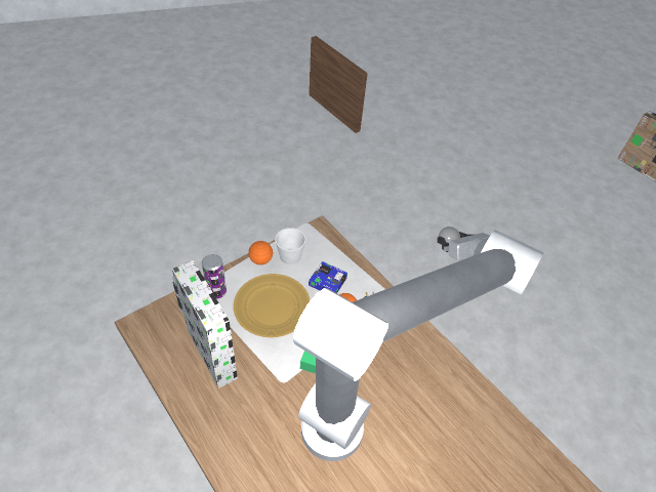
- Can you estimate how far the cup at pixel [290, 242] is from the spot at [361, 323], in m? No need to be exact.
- about 0.8 meters
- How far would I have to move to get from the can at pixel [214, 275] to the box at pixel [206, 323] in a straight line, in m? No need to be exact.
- about 0.3 meters
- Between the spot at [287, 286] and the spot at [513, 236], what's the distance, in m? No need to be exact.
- about 1.4 meters
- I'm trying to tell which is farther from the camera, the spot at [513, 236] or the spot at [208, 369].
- the spot at [513, 236]
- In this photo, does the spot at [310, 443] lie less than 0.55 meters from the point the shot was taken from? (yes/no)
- no
